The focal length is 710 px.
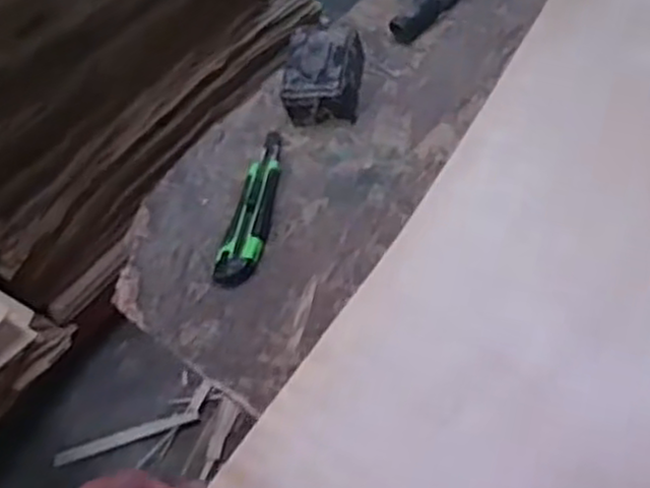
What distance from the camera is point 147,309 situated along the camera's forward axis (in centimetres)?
75.6

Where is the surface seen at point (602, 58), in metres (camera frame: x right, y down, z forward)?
(0.302, -0.202, 0.717)

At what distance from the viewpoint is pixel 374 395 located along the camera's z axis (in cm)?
61.7

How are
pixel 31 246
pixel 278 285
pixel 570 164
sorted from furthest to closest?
pixel 31 246
pixel 278 285
pixel 570 164

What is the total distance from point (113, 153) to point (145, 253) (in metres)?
0.664

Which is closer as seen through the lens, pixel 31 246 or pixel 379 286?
pixel 379 286

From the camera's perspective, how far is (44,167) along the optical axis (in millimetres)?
1280

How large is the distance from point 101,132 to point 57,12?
0.264 metres

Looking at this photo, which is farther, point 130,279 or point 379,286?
point 130,279

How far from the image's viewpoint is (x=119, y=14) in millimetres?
1228

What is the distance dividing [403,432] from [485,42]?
0.472 meters

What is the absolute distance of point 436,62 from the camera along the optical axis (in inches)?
32.64

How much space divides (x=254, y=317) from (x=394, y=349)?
0.509ft

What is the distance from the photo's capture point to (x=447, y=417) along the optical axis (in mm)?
590

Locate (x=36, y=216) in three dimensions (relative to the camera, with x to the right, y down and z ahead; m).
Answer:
(-0.466, -0.056, 1.322)

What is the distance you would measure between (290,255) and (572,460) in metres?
0.337

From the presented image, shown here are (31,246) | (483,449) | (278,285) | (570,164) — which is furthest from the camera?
(31,246)

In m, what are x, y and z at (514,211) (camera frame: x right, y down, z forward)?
(0.181, -0.030, 0.655)

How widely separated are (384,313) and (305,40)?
343mm

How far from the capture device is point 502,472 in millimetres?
558

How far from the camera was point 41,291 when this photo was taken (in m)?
1.417

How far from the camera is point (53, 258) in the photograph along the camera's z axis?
1398 mm

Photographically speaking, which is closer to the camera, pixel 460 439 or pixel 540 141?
pixel 460 439
